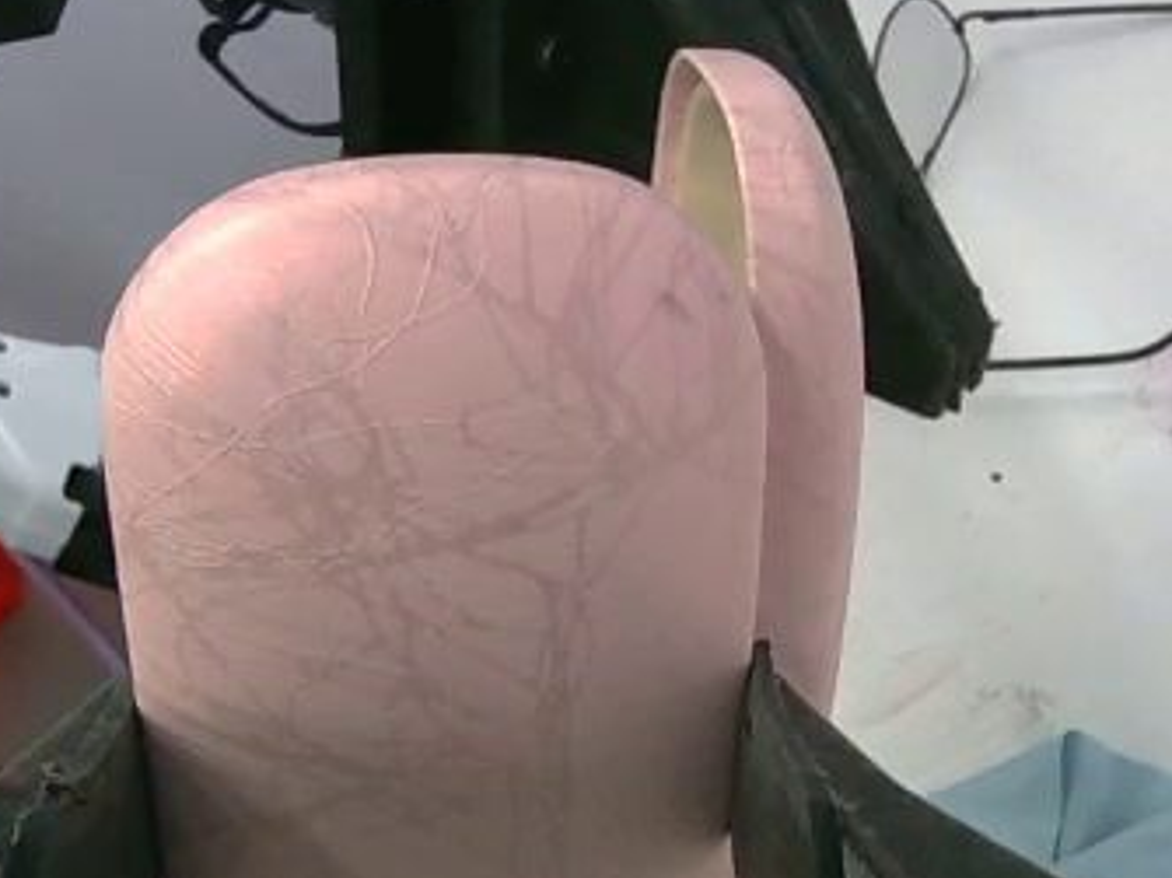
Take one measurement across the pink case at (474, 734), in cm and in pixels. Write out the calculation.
Actual size ≈ 5.4 cm
Edge pixels: (148, 734), (736, 734)
Size in pixels = 736 - 148 = 588 px
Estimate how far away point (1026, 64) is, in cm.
48.0
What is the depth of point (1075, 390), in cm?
40.8
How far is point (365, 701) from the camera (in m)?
0.117
